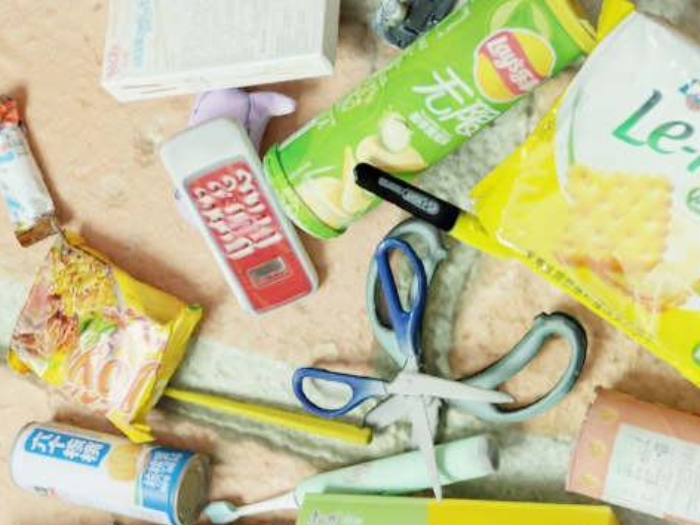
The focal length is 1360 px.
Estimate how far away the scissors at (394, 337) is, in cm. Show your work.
Edge pixels: (367, 266), (567, 394)
Actual span parallel to the image plane ≈ 15.3 cm
Apparent span = √((567 − 367)² + (394 − 266)²) = 237 px
Depth = focal length × actual span / apparent span = 1360 × 15.3 / 237 = 87.8 cm
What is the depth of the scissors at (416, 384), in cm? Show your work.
Edge pixels: (292, 380), (443, 485)
Actual span parallel to the image plane ≈ 11.8 cm
Apparent span = √((443 − 292)² + (485 − 380)²) = 184 px
Depth = focal length × actual span / apparent span = 1360 × 11.8 / 184 = 87.2 cm
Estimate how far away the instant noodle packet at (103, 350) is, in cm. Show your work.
Edge pixels: (28, 292), (172, 375)
Actual span parallel to the image plane ≈ 11.4 cm
Apparent span = √((172 − 28)² + (375 − 292)²) = 166 px
Depth = focal length × actual span / apparent span = 1360 × 11.4 / 166 = 93.4 cm
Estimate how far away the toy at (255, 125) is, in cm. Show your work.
Edge pixels: (287, 95), (184, 219)
Actual span parallel to the image plane ≈ 10.6 cm
Apparent span = √((287 − 184)² + (219 − 95)²) = 161 px
Depth = focal length × actual span / apparent span = 1360 × 10.6 / 161 = 89.5 cm
